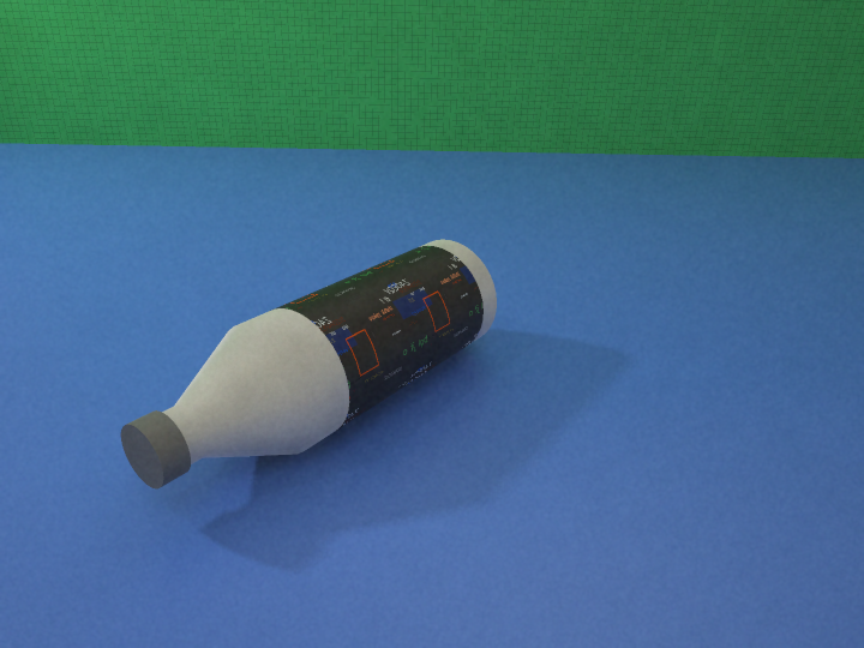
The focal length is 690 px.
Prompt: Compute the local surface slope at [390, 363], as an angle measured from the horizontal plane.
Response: 83 degrees

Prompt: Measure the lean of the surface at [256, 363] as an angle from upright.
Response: 55 degrees

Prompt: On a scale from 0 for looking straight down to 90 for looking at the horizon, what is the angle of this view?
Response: 63 degrees

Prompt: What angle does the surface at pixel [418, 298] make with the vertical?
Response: 47 degrees

